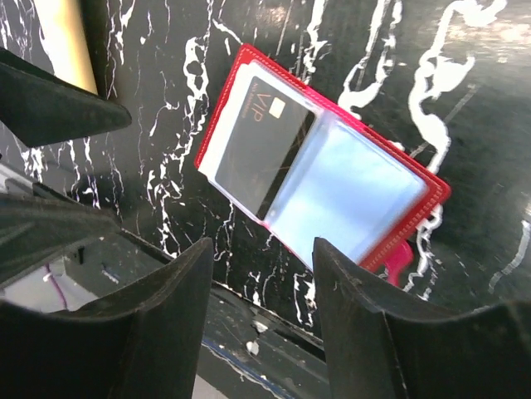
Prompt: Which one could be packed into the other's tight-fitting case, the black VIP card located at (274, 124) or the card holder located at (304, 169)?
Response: the black VIP card

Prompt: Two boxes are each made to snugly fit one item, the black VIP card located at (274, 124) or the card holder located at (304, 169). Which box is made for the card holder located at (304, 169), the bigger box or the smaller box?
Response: the bigger box

